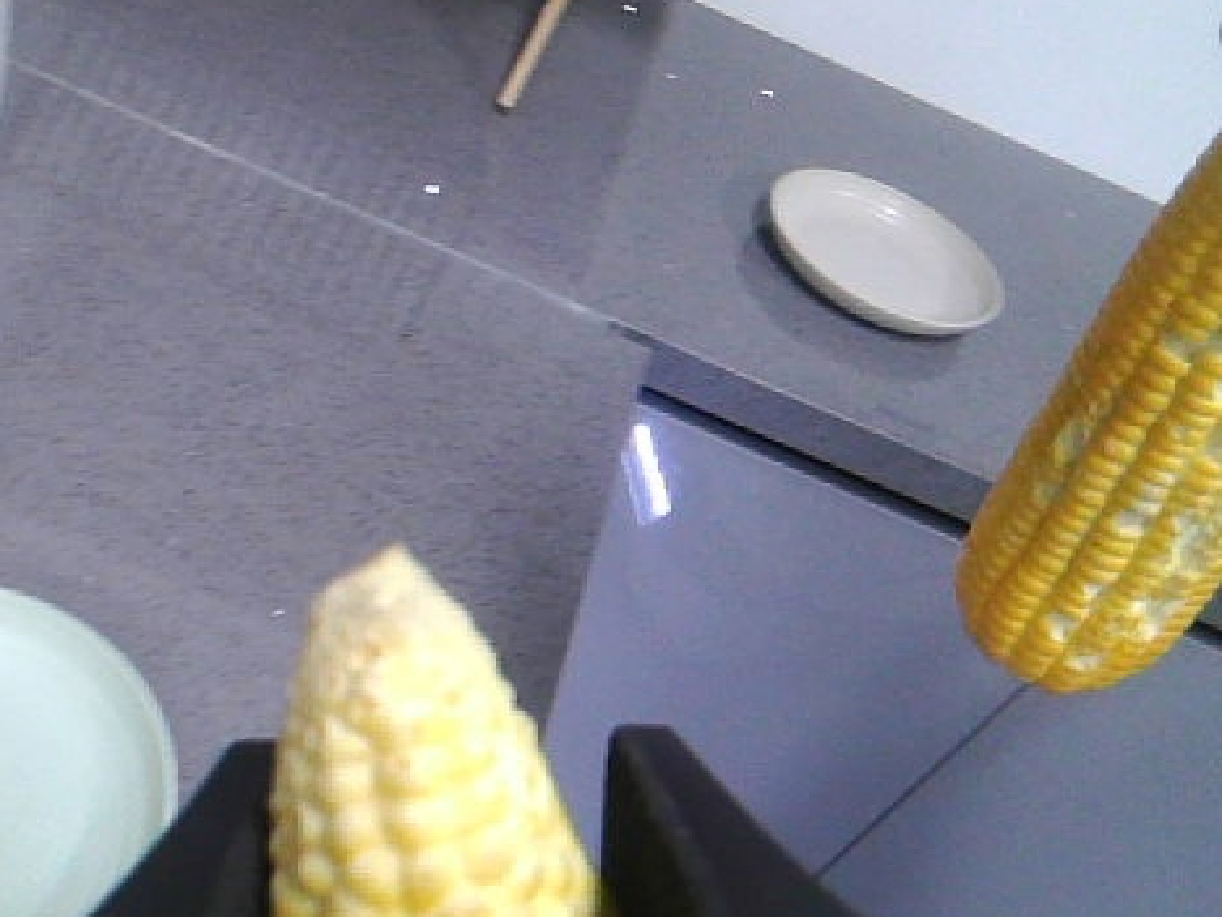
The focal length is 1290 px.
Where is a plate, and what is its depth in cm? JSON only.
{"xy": [873, 249], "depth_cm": 103.1}
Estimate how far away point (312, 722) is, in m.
0.096
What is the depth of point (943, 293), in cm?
100.7
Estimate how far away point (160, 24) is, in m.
0.950
